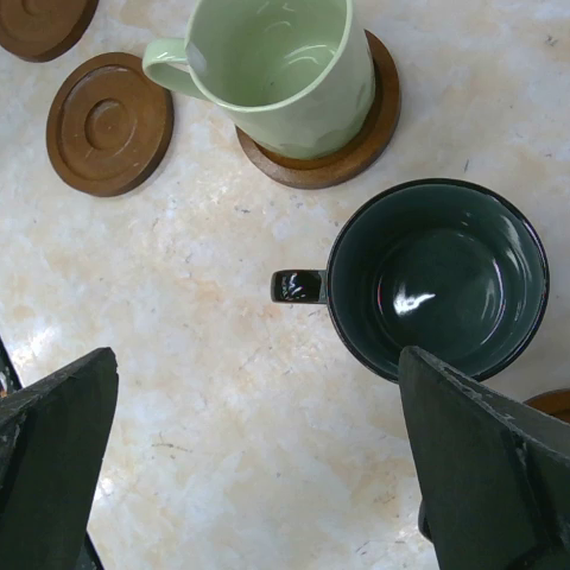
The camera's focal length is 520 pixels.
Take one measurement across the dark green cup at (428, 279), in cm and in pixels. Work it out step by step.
Real size: about 9.0 cm
Opposite edges: (325, 281), (549, 278)
Size in the image = sqrt((549 - 325)^2 + (281 - 278)^2) = 224 px
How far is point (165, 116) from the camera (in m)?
0.37
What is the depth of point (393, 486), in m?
0.31
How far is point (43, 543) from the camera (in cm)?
9.8
